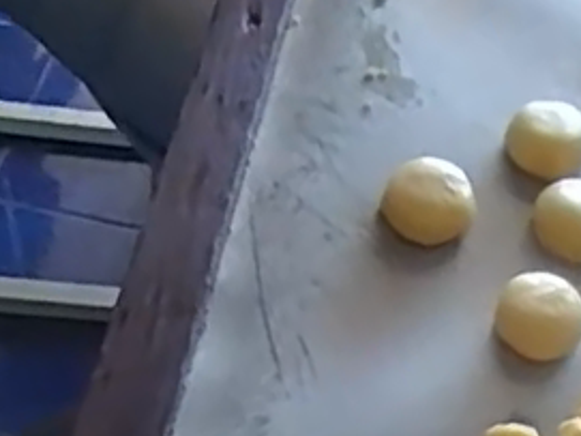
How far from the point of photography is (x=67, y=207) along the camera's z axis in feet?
4.720

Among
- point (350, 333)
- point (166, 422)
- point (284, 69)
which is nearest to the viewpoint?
point (166, 422)

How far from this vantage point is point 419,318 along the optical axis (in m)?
0.519

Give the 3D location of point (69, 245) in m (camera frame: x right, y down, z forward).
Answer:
(-0.263, 0.034, 1.443)

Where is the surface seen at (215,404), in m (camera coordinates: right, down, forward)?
(-0.030, 0.074, 0.478)

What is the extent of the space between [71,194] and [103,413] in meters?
1.001

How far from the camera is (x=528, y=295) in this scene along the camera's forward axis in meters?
0.499

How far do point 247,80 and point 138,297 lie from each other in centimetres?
14.0

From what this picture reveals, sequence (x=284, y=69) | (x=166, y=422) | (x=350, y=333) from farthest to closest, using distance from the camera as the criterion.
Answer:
(x=284, y=69) > (x=350, y=333) > (x=166, y=422)

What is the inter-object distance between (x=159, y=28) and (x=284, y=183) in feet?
0.828

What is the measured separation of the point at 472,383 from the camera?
494 millimetres

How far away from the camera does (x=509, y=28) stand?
63.8cm

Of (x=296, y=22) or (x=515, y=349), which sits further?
(x=296, y=22)

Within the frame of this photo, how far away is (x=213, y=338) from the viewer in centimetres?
49.7

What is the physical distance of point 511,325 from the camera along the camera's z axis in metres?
0.501

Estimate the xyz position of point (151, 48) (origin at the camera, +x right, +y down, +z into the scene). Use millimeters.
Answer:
(-90, -109, 784)

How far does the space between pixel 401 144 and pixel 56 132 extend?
93.7 cm

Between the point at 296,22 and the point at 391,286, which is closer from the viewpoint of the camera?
the point at 391,286

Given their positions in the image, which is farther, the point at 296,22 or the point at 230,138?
the point at 296,22

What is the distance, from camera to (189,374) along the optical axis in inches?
19.02

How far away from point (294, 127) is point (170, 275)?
0.109m

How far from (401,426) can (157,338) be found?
0.343 ft

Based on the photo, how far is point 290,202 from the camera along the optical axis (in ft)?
1.800
